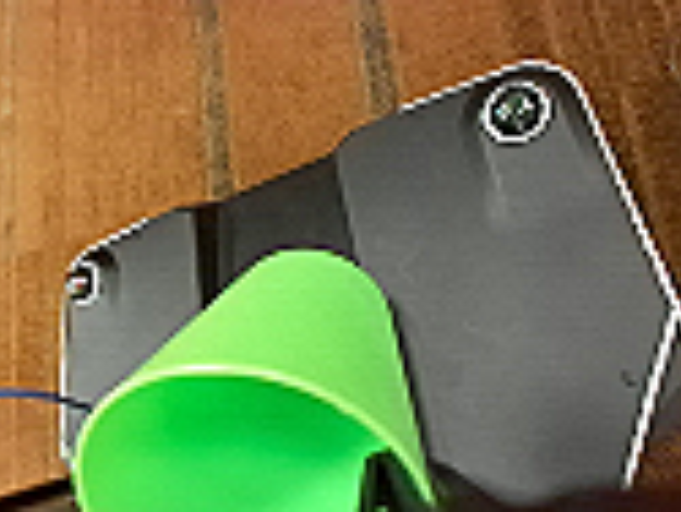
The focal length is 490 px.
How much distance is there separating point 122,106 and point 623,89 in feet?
2.928

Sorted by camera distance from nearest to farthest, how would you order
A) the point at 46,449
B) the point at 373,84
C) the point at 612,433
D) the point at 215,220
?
the point at 612,433 → the point at 215,220 → the point at 373,84 → the point at 46,449

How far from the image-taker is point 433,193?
1.436 ft

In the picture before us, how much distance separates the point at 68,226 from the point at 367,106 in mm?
687

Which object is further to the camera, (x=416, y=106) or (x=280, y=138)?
(x=280, y=138)

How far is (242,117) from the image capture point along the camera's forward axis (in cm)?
87.8

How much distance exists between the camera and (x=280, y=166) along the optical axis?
83.6 centimetres

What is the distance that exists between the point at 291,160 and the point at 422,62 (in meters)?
0.258

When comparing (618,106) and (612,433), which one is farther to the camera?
(618,106)

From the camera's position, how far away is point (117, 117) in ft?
3.290

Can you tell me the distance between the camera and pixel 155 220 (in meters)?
0.599

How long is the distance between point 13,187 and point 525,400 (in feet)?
3.851

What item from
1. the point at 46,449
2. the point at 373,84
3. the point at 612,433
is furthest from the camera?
the point at 46,449

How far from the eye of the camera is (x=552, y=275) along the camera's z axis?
0.402 meters

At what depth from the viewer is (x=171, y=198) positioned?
0.921 meters

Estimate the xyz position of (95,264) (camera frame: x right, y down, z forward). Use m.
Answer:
(-0.308, 0.010, 0.608)

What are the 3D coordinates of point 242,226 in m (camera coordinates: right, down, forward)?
(-0.118, -0.036, 0.590)

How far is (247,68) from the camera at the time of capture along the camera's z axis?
88.5 cm

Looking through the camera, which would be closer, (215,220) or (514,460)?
(514,460)

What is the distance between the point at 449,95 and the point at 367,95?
36.3cm

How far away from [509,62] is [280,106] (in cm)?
37.2

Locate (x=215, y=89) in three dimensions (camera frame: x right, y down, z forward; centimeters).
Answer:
(-23.3, -31.0, 90.9)

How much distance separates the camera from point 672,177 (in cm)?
61.8
